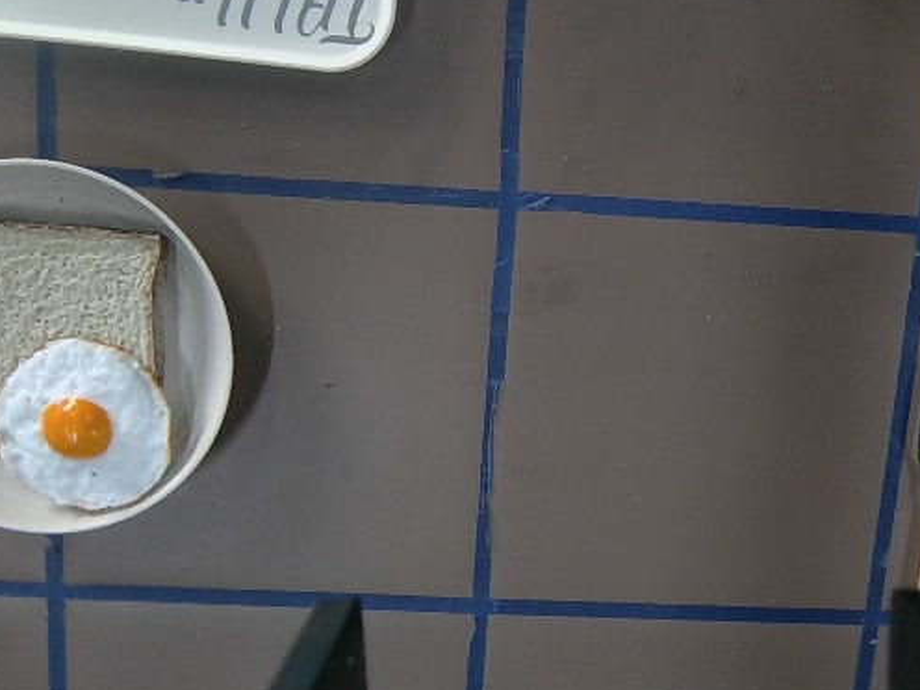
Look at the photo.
Where's the fried egg relative to the claw, left or right?
1) left
2) right
1)
In the direction the gripper is pointing, how far off is the fried egg?
1) 28.4 centimeters
2) 42.9 centimeters
1)
